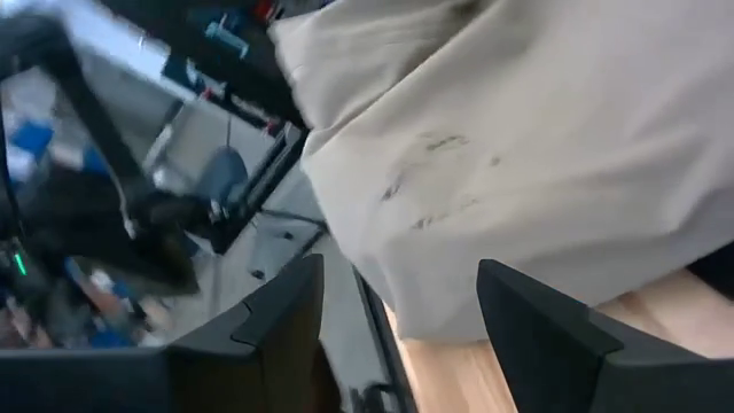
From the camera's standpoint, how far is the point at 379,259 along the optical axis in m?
0.213

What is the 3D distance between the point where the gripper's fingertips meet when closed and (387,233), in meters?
0.100

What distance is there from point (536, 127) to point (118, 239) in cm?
162.4

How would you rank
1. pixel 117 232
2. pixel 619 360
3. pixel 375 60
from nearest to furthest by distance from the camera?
1. pixel 619 360
2. pixel 375 60
3. pixel 117 232

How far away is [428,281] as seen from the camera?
8.00 inches

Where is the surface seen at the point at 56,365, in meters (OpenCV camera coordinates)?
(-0.029, 0.015, 0.035)

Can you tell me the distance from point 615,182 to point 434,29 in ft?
0.488

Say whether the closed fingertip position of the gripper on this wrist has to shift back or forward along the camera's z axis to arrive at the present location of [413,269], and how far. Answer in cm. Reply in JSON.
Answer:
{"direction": "forward", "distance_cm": 9.6}

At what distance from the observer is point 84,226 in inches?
53.40

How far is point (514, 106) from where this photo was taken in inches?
7.62

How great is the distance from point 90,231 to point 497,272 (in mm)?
1658

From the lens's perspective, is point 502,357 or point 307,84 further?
point 307,84

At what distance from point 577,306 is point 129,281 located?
5.555 ft

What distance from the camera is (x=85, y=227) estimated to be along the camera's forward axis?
1359mm

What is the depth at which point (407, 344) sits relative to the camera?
26.2 centimetres

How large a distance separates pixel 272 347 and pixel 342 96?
217 mm

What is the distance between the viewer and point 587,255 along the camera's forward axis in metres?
0.159

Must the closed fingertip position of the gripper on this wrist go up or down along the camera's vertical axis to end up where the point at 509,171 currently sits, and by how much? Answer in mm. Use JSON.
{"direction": "up", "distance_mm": 37}

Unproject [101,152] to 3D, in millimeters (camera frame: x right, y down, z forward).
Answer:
(-358, -77, 496)

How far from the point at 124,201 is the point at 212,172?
1.391 m

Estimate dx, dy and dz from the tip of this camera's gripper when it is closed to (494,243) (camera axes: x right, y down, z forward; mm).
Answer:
(51, -2, 70)

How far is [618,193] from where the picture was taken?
0.489 feet

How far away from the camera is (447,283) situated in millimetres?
199

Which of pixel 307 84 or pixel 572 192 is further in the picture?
pixel 307 84

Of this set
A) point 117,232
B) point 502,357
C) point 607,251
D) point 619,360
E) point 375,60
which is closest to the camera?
point 619,360

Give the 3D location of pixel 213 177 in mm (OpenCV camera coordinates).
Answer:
(-736, -155, 1778)
